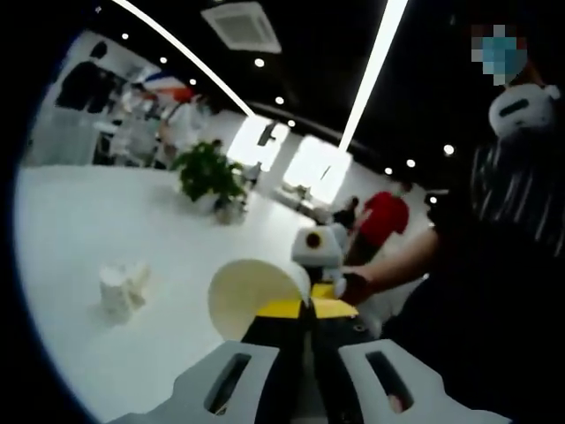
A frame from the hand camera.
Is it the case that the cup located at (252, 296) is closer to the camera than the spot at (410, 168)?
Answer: Yes
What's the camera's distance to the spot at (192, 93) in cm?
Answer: 391 cm
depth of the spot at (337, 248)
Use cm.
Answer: 28 cm
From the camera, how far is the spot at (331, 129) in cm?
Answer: 455 cm
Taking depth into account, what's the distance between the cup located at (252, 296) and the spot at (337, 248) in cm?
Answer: 20 cm
